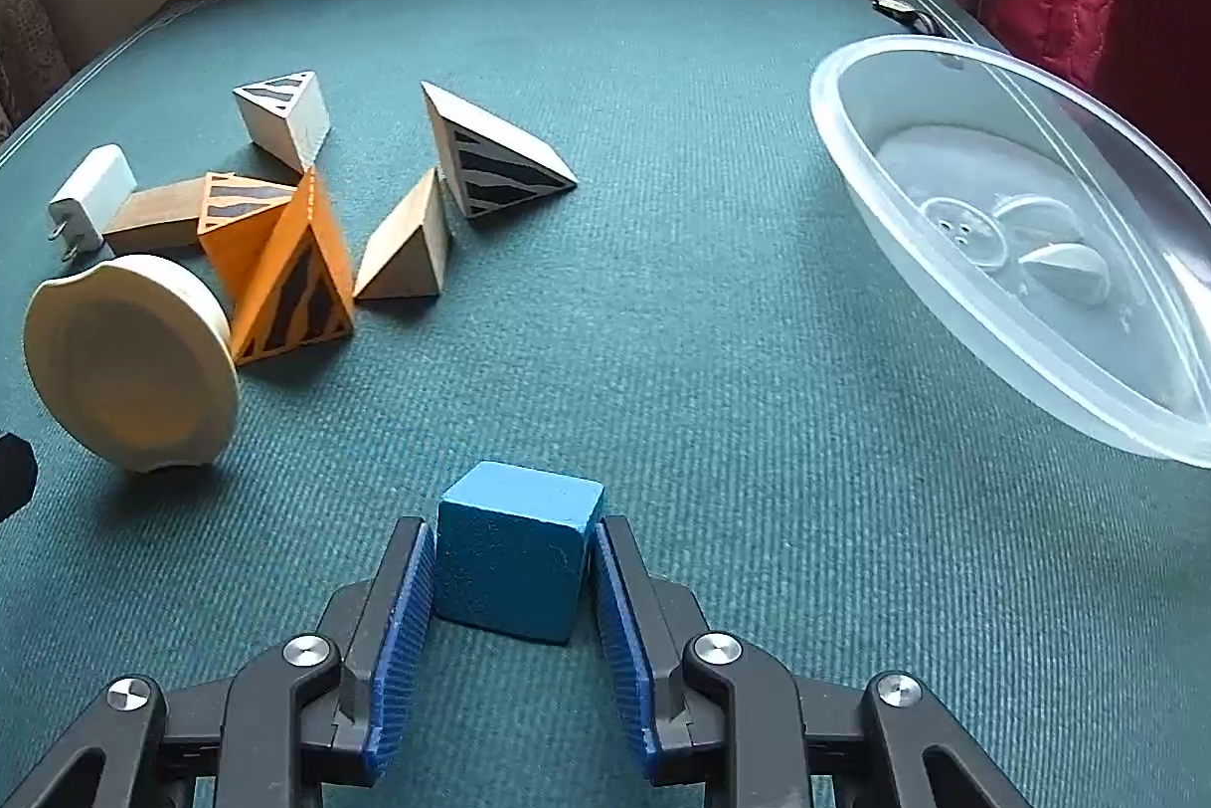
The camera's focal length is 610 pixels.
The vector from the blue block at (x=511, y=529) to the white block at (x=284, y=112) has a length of 19cm.
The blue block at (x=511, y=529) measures 3cm across.
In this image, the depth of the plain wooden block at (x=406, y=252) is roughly 17cm.
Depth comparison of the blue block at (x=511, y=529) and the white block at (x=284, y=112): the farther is the white block.
